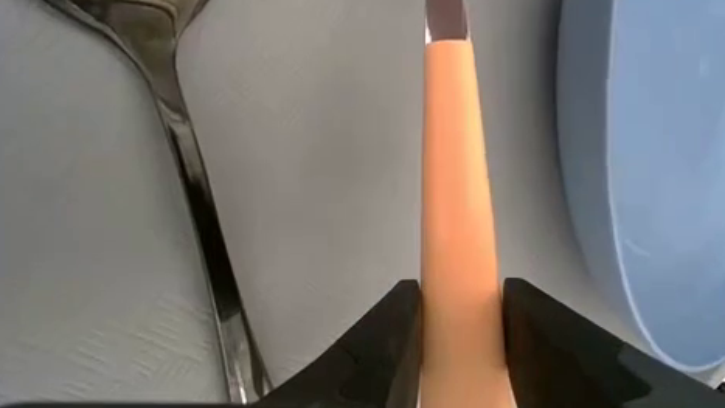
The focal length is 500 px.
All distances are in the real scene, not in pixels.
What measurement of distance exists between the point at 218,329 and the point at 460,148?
63 mm

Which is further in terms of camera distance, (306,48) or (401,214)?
(401,214)

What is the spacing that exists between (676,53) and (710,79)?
0.129ft

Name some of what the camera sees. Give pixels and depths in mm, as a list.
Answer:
- fork (460, 196): 94 mm

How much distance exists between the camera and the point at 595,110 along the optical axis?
0.453 feet

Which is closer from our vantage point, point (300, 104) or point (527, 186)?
point (300, 104)

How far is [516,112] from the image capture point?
0.15m

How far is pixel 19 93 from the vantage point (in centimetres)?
8.1

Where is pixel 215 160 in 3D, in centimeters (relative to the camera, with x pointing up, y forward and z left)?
(0.8, 10.0, 2.8)

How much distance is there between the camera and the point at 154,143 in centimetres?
9.3

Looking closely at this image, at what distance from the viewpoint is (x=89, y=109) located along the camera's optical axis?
0.285 ft

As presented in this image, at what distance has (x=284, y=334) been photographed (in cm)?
11.7

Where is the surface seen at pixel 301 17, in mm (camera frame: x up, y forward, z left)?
(38, 105, 12)

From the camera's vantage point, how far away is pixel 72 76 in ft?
0.28

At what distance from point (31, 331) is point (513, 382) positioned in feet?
0.27

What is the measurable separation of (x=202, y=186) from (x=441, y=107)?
4.9 cm

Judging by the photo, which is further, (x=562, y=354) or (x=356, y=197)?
(x=356, y=197)

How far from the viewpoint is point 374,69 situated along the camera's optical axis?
0.12 metres
